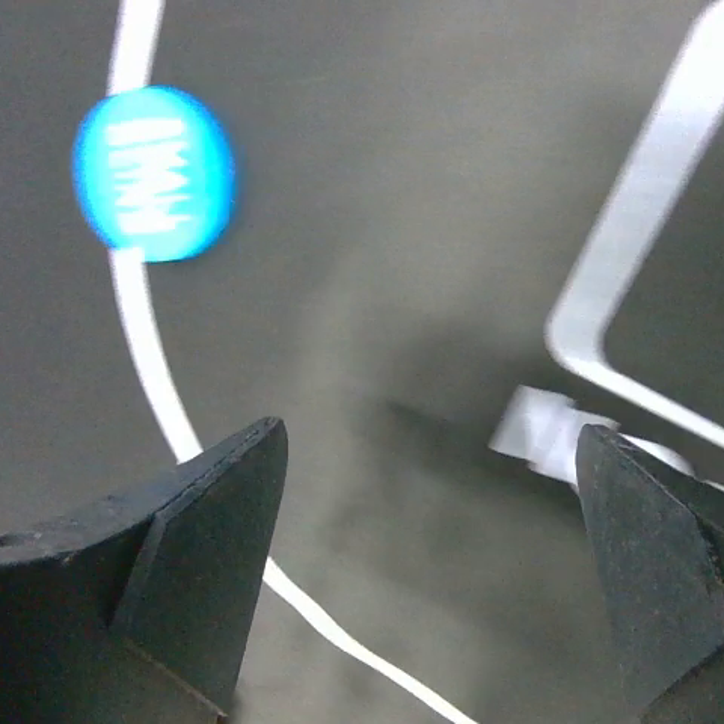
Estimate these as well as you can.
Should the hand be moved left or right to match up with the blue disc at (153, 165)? left
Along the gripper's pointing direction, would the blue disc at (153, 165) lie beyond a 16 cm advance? No
